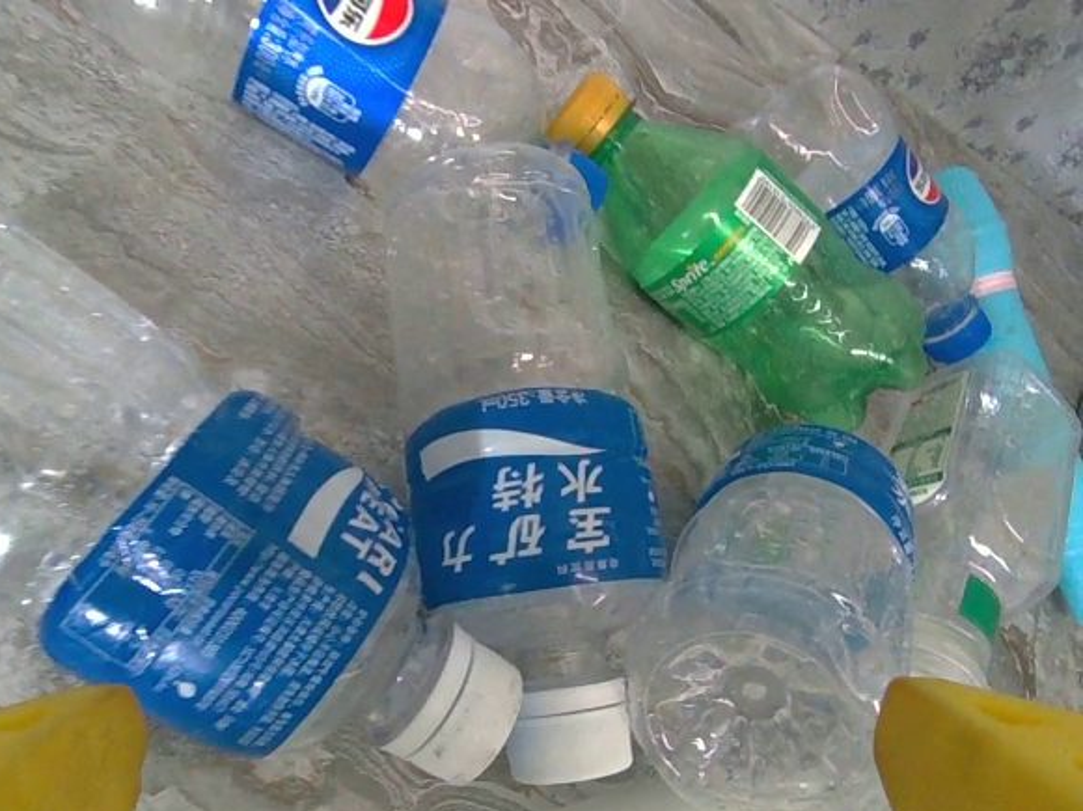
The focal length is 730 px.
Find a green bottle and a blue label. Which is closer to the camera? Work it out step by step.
Green bottle: at (712, 228), depth ≈ 24.1 cm
Blue label: at (228, 597), depth ≈ 12.5 cm
Compare the depths: 12.5 < 24.1
Closer: blue label
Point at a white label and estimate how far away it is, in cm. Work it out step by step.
Location: (761, 204)
Edges: (745, 186), (812, 245)
Size in the image = √((812 - 745)² + (245 - 186)²) = 89 px
Real size ≈ 3.1 cm
Distance = focal length × real size / size in the image = 730 × 3.1 / 89 = 25.4 cm
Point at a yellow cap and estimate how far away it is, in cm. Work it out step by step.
Location: (595, 107)
Edges: (569, 141), (614, 82)
Size in the image = √((614 - 569)² + (141 - 82)²) = 74 px
Real size ≈ 2.6 cm
Distance = focal length × real size / size in the image = 730 × 2.6 / 74 = 25.6 cm
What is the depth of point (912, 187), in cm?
30.4
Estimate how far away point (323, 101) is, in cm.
19.9
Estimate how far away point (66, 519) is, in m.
0.164
